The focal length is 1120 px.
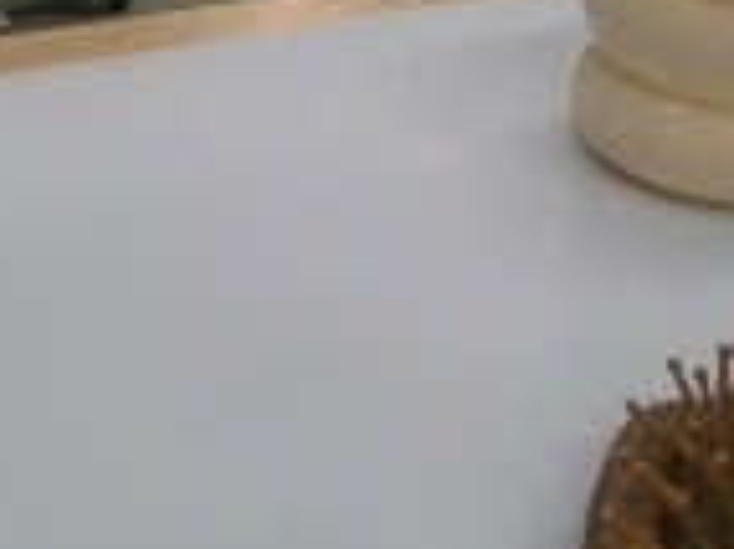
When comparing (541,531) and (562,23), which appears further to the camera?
(562,23)

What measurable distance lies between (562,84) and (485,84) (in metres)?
0.029

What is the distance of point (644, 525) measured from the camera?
0.203m

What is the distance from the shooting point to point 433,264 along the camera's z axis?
1.039 feet

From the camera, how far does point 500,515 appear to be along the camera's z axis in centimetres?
23.4

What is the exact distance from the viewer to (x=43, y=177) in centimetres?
35.5

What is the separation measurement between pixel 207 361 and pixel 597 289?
10.8cm

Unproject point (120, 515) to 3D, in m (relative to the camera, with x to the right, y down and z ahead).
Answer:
(-0.051, 0.050, 0.231)

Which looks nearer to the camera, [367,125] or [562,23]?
[367,125]

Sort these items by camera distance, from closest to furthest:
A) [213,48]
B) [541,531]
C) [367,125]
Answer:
[541,531]
[367,125]
[213,48]

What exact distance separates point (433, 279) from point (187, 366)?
76 millimetres

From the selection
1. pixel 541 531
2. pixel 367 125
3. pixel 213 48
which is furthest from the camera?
pixel 213 48

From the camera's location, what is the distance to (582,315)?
296 millimetres

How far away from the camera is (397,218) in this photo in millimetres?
337

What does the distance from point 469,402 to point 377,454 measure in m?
0.029

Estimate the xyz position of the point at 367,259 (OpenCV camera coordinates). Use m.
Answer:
(0.000, -0.004, 0.318)

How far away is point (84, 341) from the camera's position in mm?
282

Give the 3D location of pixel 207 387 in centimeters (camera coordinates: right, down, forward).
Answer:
(-3.8, 2.7, 26.7)

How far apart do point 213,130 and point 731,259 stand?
0.176m

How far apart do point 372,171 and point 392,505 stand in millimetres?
150

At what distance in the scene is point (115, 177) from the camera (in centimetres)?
35.6

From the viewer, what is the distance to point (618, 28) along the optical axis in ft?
1.097

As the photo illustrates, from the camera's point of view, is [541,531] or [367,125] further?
[367,125]
